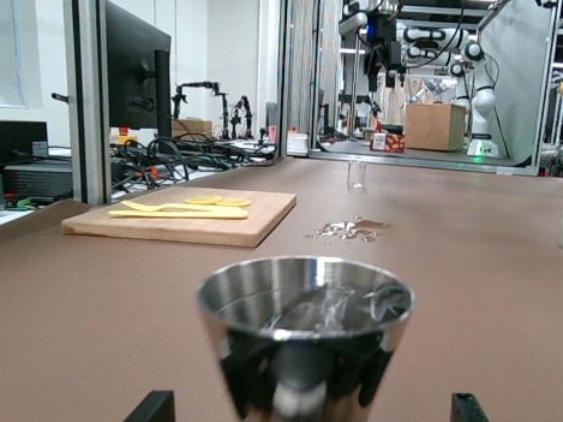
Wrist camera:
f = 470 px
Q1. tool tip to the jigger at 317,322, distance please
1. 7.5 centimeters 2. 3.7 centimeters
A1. 2

